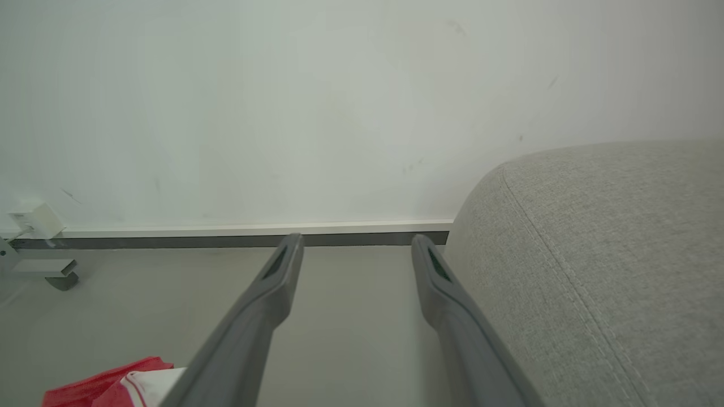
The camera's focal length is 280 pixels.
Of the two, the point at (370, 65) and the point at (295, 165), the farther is the point at (295, 165).
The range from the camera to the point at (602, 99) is 43.8 centimetres.
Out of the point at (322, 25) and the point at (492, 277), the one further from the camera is the point at (322, 25).
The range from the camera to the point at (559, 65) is 41.6 centimetres.
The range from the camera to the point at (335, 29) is 41.6 centimetres.
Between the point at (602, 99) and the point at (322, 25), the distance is 47.6 centimetres.
